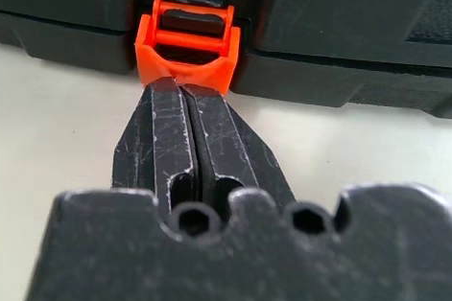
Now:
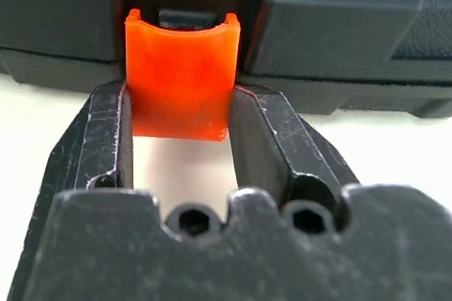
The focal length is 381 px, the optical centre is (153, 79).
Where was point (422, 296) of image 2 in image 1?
on the gripper
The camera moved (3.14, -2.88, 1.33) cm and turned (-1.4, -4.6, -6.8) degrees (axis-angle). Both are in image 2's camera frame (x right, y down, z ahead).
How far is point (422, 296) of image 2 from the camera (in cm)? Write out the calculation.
Same point in image 1: it moves with the camera, so can't triangulate
Depth ≈ 4.4 cm
